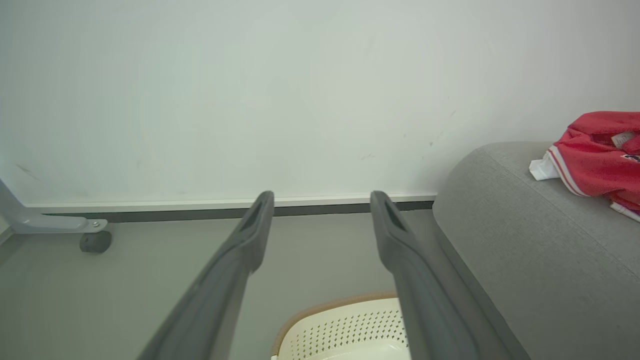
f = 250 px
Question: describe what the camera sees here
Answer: A gripper's two grey fingers point toward a white wall, with a cream perforated basket on the floor below and a red and white garment on a grey upholstered seat to the right.

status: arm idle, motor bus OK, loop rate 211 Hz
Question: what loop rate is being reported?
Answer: The reported loop rate is 211 Hz.

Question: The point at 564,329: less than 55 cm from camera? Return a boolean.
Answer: True

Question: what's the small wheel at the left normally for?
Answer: Letting furniture or equipment roll

